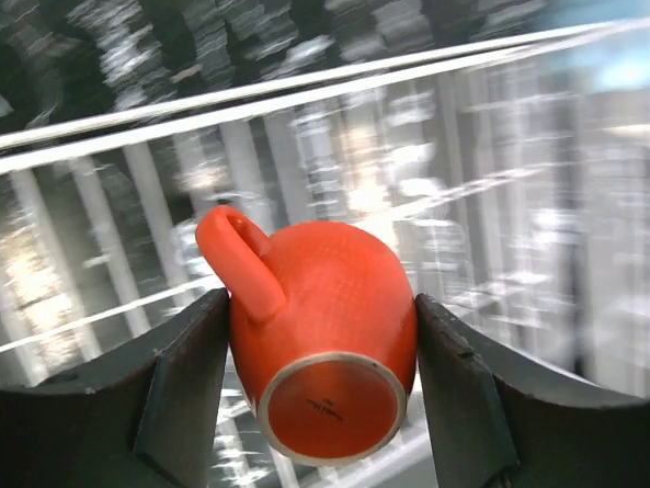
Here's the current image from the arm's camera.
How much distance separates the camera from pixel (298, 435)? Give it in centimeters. about 11.0 cm
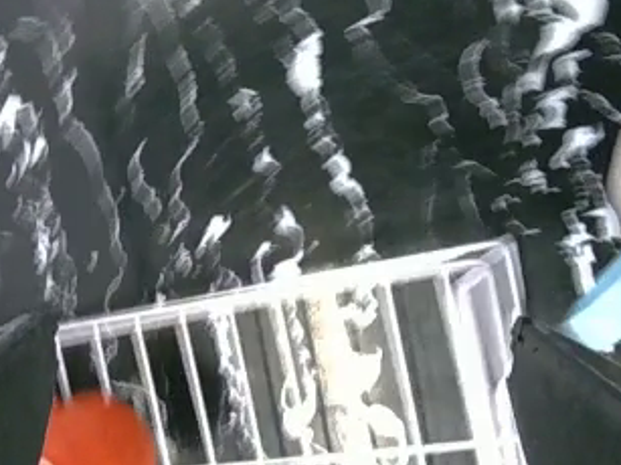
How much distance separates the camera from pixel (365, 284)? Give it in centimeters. about 40.0 cm
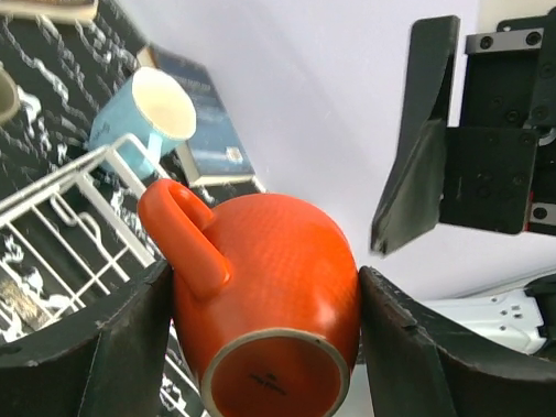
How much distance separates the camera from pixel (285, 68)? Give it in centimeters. about 70.4 cm
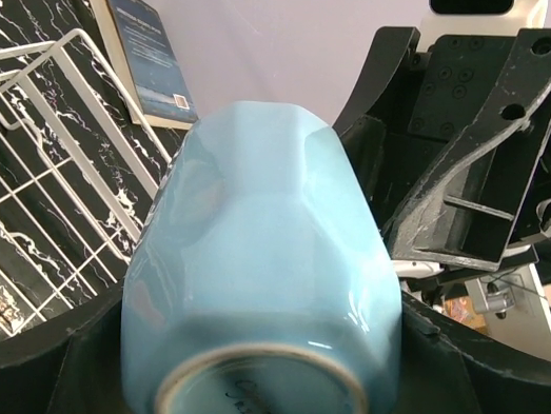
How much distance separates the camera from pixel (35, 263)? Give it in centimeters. about 37.5 cm
